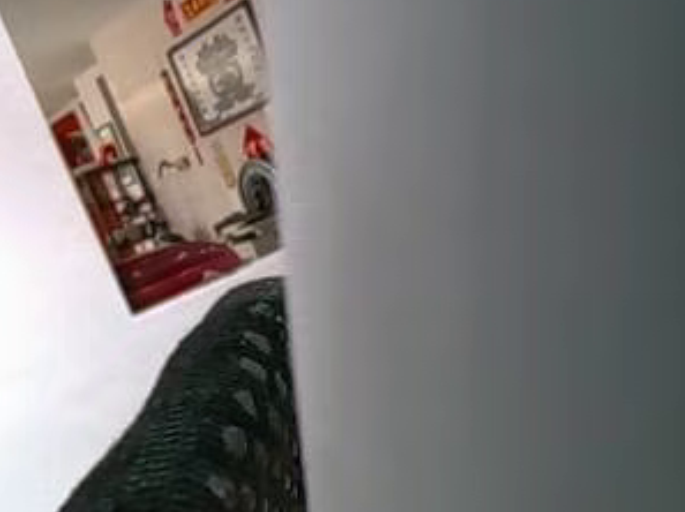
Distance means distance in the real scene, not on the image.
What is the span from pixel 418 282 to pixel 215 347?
27 millimetres

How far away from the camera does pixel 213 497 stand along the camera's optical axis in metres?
0.066

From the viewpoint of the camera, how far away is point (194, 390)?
7.2 centimetres

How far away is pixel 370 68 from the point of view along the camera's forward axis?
2.00 inches

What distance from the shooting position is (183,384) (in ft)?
0.241

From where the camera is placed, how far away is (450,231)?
5.2 centimetres

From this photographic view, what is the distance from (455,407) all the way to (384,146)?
17 mm

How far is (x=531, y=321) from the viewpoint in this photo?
51 mm

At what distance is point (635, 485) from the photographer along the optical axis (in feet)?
0.174

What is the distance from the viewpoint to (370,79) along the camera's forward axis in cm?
5.1

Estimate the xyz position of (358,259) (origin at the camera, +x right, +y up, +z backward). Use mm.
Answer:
(1, 0, -57)

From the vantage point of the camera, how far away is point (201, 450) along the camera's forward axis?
0.068m

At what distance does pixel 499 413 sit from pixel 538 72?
0.021 m

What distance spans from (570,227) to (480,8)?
1.2 centimetres

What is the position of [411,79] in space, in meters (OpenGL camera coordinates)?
(0.004, 0.009, -0.049)

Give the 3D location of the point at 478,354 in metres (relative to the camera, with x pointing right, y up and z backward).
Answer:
(0.008, -0.006, -0.054)

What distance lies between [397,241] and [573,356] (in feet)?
0.040

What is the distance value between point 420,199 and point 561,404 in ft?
0.047
